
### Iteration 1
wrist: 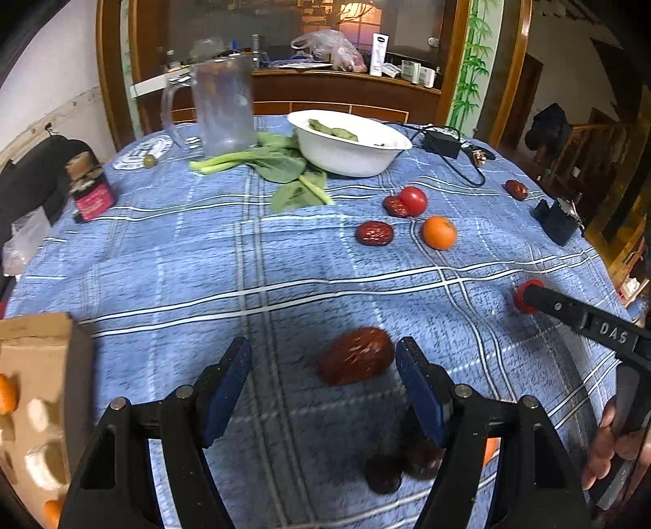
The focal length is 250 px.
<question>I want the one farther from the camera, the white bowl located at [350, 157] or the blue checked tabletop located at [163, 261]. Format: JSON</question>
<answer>{"result": "white bowl"}</answer>

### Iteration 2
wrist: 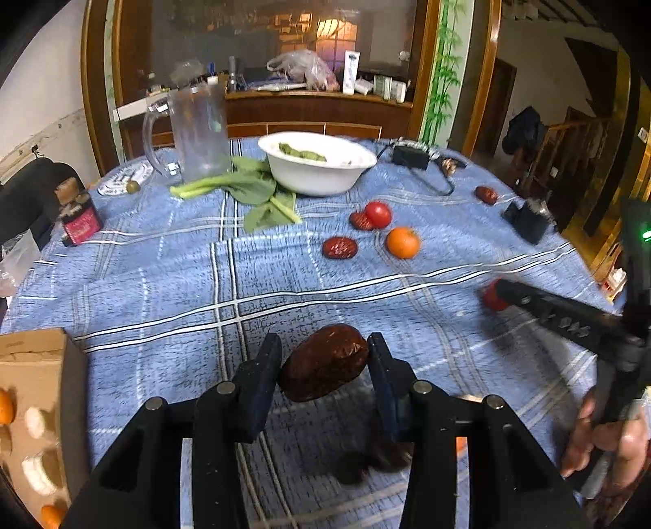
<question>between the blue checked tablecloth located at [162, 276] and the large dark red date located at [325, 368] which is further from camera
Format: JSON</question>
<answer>{"result": "blue checked tablecloth"}</answer>
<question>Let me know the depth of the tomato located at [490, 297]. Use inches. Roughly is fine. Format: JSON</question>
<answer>{"result_in": 8}</answer>
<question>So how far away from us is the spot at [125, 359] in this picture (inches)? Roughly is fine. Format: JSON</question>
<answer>{"result_in": 5}</answer>
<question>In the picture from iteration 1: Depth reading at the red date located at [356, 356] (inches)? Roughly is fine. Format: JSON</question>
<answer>{"result_in": 5}</answer>
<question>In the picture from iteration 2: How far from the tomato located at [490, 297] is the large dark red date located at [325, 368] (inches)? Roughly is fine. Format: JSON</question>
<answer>{"result_in": 7}</answer>
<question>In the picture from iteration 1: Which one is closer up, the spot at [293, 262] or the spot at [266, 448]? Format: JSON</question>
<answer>{"result": "spot at [266, 448]"}</answer>
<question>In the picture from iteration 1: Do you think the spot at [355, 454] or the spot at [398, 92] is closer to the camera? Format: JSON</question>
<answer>{"result": "spot at [355, 454]"}</answer>
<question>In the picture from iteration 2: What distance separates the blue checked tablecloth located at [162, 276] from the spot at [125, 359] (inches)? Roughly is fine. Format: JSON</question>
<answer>{"result_in": 3}</answer>
